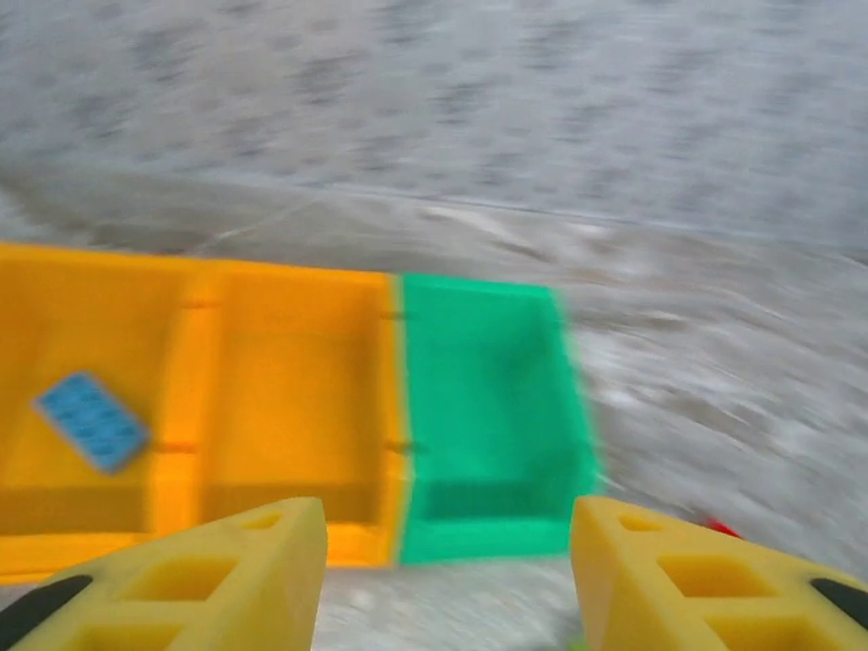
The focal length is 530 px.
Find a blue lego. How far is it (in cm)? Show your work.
Location: (91, 421)
Edges: (54, 384), (132, 457)
Apparent span = √((132 - 54)² + (457 - 384)²) = 107 px
Physical span ≈ 6.8 cm
Depth = focal length × physical span / apparent span = 530 × 6.8 / 107 = 33.7 cm
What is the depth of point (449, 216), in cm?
51.9
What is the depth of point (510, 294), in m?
0.385
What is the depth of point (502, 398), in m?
0.425
